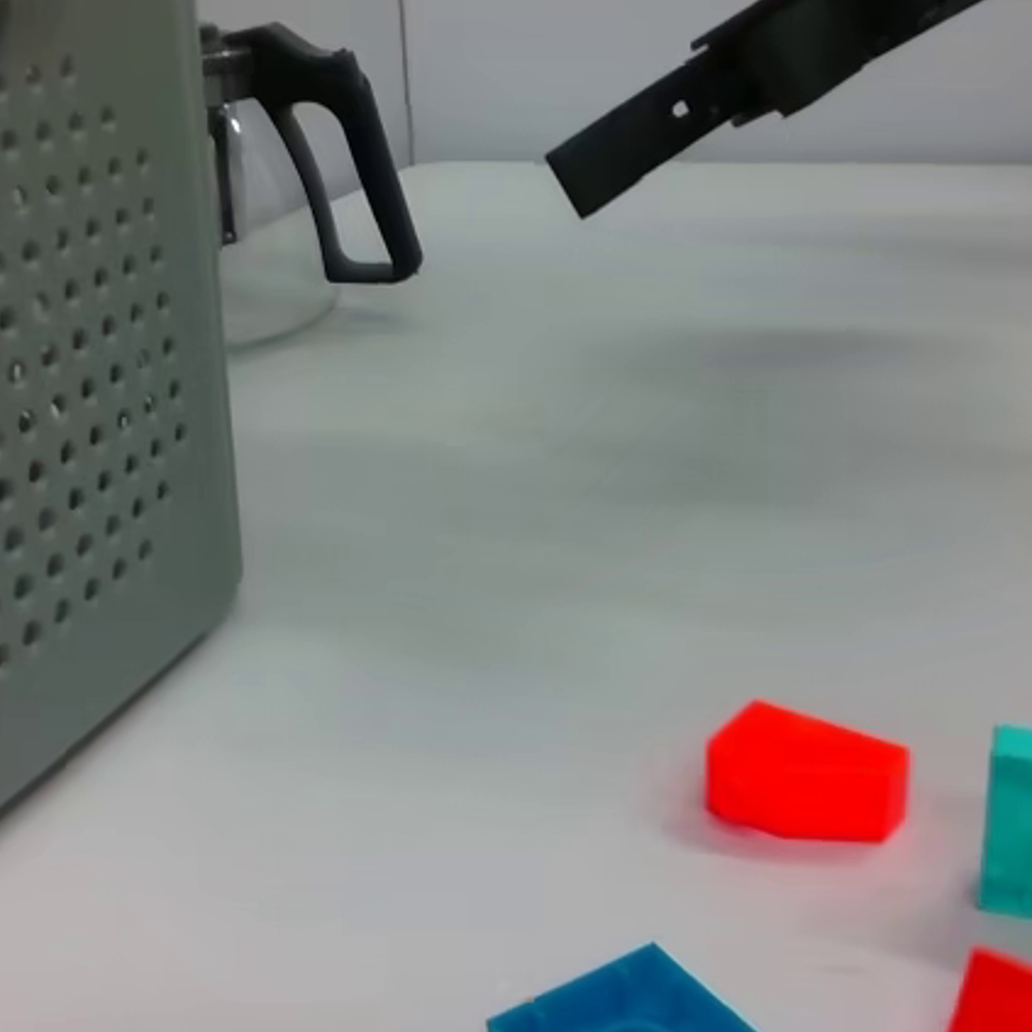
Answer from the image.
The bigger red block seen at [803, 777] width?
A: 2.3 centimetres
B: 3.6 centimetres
A
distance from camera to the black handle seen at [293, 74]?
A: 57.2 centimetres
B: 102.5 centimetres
A
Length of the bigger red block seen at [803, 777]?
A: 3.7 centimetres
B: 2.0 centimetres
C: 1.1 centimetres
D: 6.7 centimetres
A
